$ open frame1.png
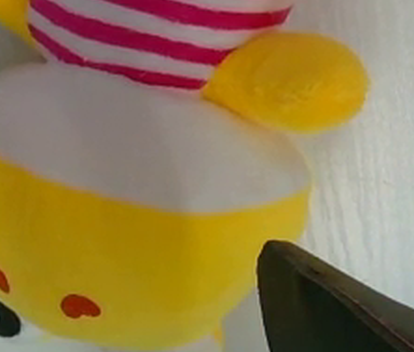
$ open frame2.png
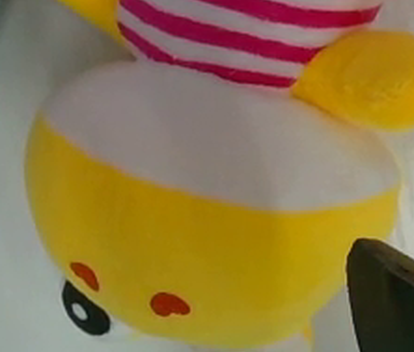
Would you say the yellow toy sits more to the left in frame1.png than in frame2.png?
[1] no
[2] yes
[2]
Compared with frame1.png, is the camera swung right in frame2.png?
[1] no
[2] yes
[1]
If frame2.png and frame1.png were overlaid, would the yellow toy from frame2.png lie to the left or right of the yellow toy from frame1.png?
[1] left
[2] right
[2]
